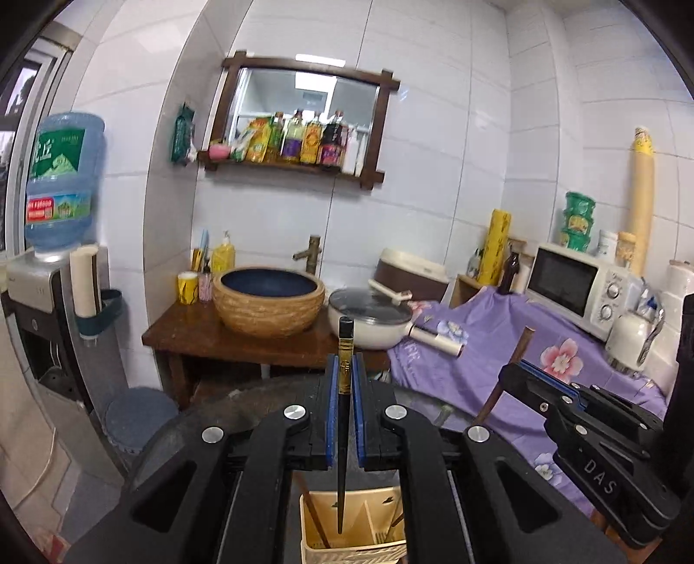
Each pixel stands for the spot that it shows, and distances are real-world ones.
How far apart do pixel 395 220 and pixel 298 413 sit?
114.8 centimetres

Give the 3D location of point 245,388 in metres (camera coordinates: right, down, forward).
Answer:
(-0.237, 0.226, 0.565)

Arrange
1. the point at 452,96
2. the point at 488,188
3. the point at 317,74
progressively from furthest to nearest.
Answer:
the point at 488,188 → the point at 452,96 → the point at 317,74

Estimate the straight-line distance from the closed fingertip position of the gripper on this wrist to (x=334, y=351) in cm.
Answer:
68.1

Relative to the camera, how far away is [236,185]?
3.186 feet

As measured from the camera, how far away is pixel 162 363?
764mm

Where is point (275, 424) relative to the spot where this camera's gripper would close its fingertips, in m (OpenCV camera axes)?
(-0.021, 0.005, -0.059)

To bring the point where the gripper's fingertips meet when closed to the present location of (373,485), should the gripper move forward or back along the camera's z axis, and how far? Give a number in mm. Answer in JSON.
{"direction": "forward", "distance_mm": 240}

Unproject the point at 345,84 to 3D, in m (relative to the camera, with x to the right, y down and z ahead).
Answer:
(-0.003, -0.905, 0.903)

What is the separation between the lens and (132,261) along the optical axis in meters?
0.618

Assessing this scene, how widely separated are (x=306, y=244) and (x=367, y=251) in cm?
26.9

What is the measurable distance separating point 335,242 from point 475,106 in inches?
40.79

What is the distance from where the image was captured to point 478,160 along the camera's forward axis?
3.620ft

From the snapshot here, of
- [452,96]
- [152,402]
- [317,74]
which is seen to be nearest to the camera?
[152,402]

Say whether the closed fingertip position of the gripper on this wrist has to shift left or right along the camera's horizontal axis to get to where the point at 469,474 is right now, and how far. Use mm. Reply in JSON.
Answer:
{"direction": "right", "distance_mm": 33}

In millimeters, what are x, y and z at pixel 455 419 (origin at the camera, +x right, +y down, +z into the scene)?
(263, 308, 556)

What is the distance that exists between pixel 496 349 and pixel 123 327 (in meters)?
1.314

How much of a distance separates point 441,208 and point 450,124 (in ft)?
1.439

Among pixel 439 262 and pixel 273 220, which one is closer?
pixel 273 220

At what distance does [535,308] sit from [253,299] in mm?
974

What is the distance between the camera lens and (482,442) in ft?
0.192

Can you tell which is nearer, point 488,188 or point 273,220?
point 273,220

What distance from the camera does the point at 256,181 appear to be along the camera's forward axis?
983mm

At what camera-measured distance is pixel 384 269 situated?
101.8 cm

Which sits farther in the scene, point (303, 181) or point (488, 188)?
point (488, 188)

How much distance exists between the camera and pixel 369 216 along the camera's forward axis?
111.7cm

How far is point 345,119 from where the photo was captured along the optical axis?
96.4 centimetres
